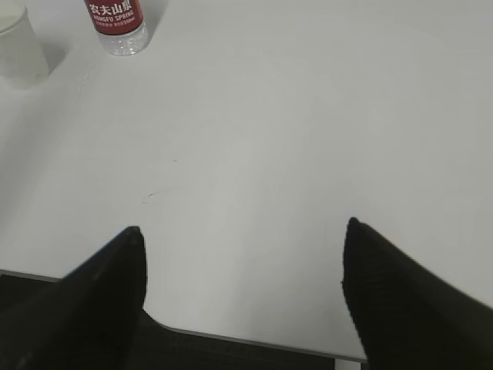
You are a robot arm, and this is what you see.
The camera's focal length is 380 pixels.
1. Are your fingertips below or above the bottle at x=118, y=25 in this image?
Below
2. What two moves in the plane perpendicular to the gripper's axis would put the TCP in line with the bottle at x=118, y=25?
Left by 5.9 inches, then up by 1.6 inches
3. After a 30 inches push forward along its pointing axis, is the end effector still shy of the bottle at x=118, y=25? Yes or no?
No
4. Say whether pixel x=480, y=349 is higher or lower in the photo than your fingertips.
Lower
